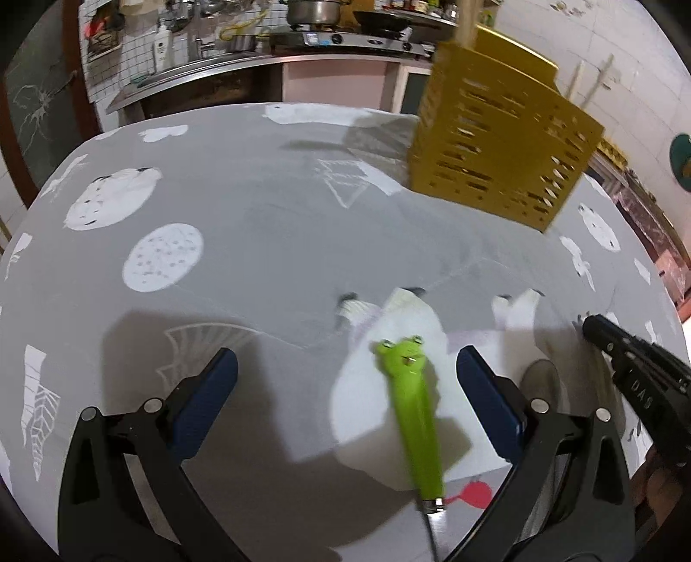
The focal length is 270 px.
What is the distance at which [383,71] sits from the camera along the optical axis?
98.2 cm

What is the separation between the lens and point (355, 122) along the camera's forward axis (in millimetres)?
275

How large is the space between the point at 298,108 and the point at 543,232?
12.35 inches

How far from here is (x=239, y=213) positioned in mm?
173

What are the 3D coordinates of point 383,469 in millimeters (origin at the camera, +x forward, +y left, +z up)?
(93, -17, -85)

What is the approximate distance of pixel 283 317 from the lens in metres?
0.13

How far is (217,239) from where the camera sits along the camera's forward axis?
0.16m

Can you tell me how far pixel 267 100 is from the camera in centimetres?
85.3

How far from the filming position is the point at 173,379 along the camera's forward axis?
0.10 metres

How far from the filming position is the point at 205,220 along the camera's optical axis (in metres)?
0.17

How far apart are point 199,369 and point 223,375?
0.98 inches

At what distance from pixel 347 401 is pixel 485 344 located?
8.4cm

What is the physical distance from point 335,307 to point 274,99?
40.07 inches

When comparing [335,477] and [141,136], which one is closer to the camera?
[335,477]

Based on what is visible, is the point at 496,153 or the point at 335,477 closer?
the point at 335,477

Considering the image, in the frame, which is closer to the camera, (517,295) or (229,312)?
(229,312)

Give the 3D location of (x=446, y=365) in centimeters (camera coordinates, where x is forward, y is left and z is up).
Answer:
(12.6, -5.2, -4.7)

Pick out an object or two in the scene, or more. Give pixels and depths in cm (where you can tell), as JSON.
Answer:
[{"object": "pot", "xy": [312, 11]}, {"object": "green frog-head handle", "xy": [414, 402], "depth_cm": 10.8}, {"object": "holder", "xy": [501, 156], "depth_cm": 16.9}]
